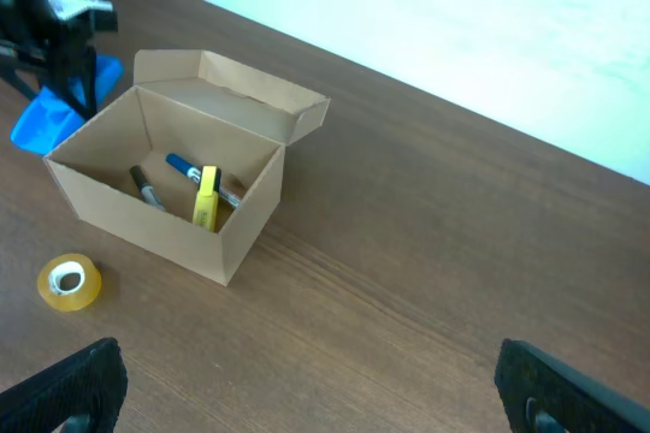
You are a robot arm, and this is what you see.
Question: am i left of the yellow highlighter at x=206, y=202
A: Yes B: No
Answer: B

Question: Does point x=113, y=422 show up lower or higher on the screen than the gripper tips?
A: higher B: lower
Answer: B

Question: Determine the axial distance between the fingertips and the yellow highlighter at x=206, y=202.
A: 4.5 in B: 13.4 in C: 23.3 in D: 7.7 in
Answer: B

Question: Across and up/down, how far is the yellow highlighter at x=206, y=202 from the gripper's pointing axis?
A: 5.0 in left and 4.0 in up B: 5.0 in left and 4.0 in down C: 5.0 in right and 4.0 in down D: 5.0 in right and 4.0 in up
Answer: B

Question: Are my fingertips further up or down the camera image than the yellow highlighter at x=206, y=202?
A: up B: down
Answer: B

